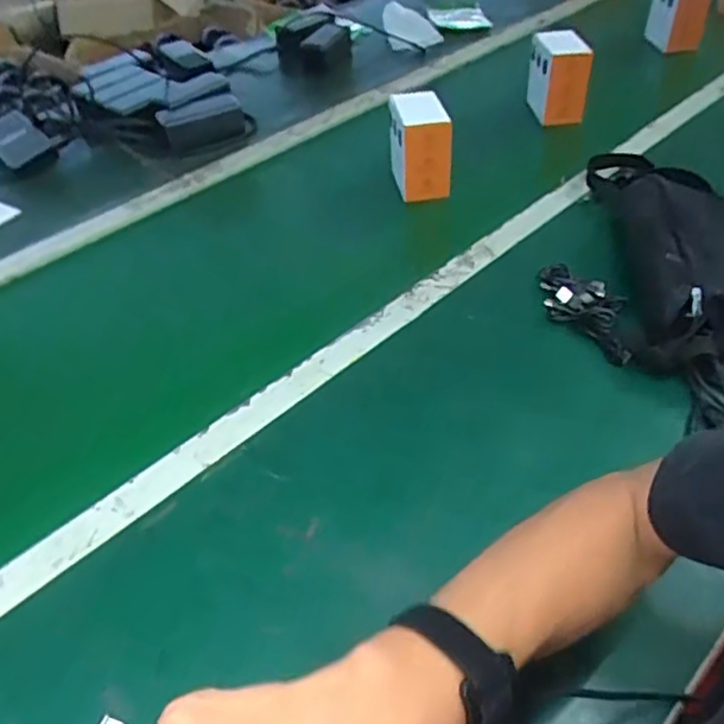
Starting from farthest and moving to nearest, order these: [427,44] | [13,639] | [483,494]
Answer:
[427,44]
[483,494]
[13,639]

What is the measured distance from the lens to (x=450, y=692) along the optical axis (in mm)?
297

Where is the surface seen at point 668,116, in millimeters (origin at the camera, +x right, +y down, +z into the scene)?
(465, -372, 1006)

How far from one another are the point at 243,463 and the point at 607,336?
1.269 feet

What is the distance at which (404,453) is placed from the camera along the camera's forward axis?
0.614 meters

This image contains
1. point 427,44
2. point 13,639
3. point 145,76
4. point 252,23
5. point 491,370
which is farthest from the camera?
point 252,23

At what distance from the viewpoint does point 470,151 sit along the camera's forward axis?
1127mm

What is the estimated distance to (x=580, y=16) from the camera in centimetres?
141.2

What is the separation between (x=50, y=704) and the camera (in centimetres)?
48.6

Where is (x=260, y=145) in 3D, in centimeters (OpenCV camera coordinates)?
(-16.4, -35.1, 107.6)

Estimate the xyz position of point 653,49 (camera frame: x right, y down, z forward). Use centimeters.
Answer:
(56.5, -60.6, 128.6)

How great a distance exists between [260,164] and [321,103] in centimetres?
37.1

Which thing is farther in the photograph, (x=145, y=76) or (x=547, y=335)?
(x=145, y=76)

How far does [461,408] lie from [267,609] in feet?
0.853

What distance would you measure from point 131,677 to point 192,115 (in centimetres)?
88.1

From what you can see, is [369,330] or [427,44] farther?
[427,44]

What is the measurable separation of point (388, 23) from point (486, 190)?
50.1 cm

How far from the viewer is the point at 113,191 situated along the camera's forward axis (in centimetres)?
107.6

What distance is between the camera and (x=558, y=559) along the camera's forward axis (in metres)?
0.363

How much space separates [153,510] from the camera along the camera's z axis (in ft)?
1.886

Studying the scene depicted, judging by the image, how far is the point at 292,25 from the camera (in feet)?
4.768

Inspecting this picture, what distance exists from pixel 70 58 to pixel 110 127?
1347 mm

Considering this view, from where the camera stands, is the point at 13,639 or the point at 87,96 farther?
the point at 87,96
